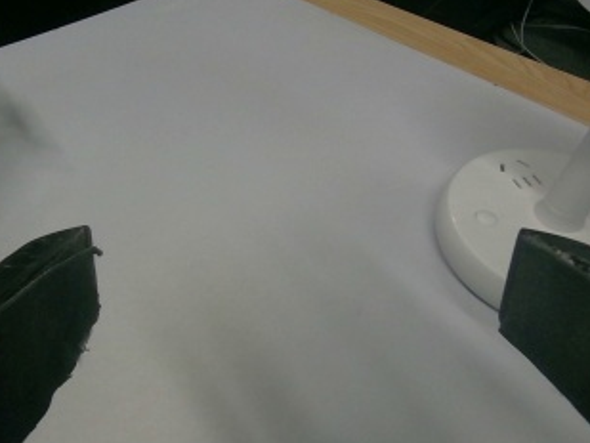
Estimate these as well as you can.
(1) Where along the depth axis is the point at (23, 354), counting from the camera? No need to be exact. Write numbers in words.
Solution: six centimetres
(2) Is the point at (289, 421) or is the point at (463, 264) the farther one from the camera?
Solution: the point at (463, 264)
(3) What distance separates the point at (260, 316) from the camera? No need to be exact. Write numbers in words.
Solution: twenty-three centimetres
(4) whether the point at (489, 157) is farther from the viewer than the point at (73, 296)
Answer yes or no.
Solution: yes
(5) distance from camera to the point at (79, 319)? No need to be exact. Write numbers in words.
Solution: seven centimetres
